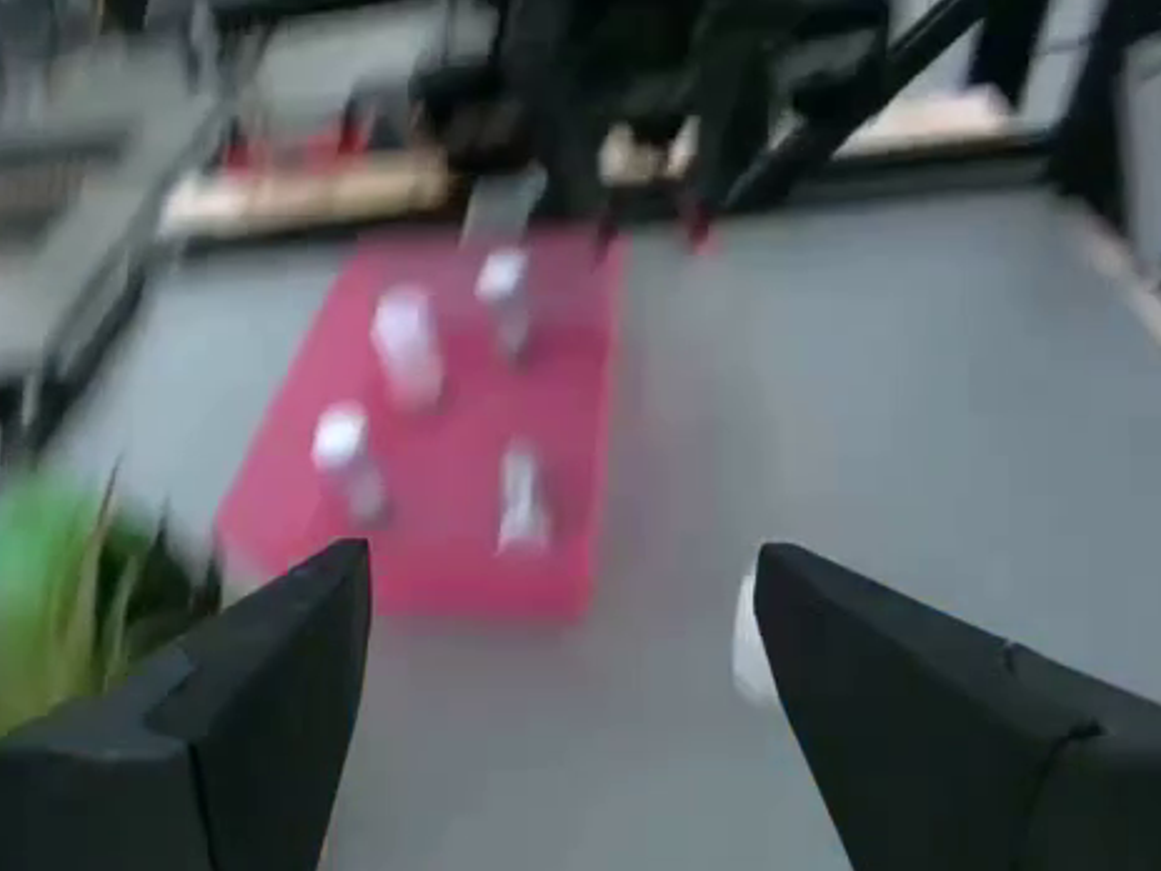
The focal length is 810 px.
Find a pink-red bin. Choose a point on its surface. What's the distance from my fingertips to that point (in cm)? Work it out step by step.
Where the fingertips would meet: pixel (570, 574), depth ≈ 11.0 cm
Pink-red bin: pixel (436, 476), depth ≈ 46.9 cm
Forward = object depth − fingertip depth = 46.9 − 11.0 = 35.9 cm
Right of the fingertips ≈ -4.4 cm
Down from the fingertips ≈ 0.6 cm
Distance = √(forward² + right² + down²) = √(35.9² + (-4.4)² + 0.6²) = 36.2 cm
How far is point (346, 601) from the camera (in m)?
0.092
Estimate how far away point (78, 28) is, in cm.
360.8
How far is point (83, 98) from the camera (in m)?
3.429
